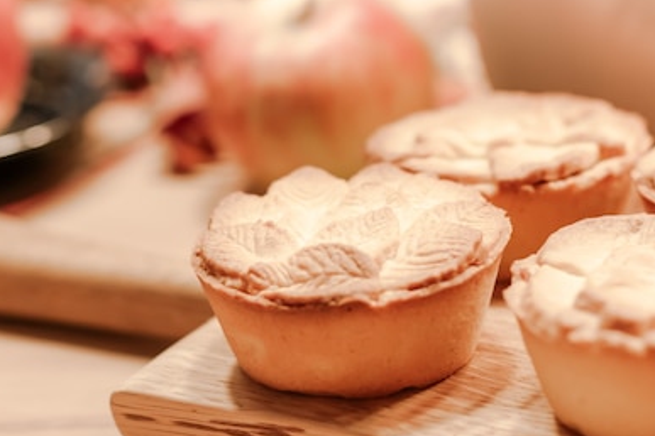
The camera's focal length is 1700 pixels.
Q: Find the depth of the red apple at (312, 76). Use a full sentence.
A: The red apple at (312, 76) appears at a camera distance of 54.8cm.
